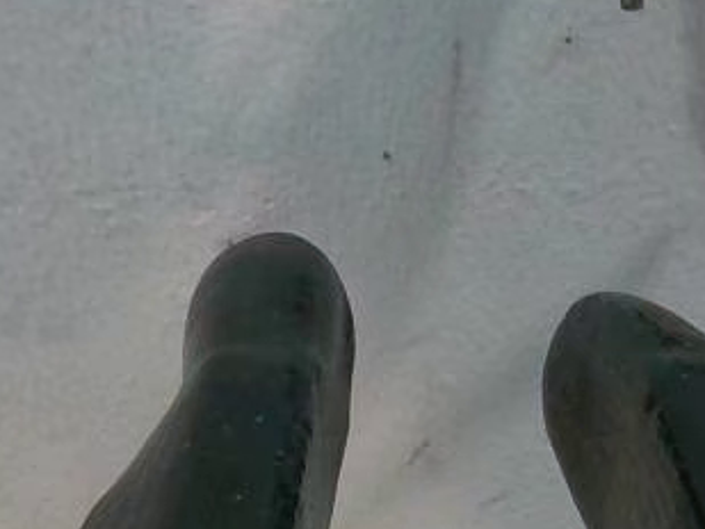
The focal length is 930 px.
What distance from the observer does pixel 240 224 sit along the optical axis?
23.3cm

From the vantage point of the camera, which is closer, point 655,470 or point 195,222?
point 655,470

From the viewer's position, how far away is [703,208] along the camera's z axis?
25.2cm

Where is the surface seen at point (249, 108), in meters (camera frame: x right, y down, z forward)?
(-0.024, -0.037, 0.222)

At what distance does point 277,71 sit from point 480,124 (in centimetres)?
5.3

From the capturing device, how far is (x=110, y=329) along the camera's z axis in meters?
0.239

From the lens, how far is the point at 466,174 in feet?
0.778

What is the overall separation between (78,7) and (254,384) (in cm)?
15.7

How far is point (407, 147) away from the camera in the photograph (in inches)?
9.11

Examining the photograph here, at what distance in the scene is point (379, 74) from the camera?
22.3 cm

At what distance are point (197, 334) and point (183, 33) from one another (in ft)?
0.441

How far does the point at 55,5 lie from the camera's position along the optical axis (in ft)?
0.671

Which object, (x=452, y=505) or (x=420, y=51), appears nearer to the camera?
(x=420, y=51)

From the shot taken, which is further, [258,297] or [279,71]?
[279,71]

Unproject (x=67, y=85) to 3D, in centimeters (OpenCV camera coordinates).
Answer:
(-6.5, -4.1, 21.2)

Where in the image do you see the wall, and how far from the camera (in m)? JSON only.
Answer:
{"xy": [455, 379], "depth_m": 0.263}

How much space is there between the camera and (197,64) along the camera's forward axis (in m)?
0.215

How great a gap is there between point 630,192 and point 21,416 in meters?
0.172
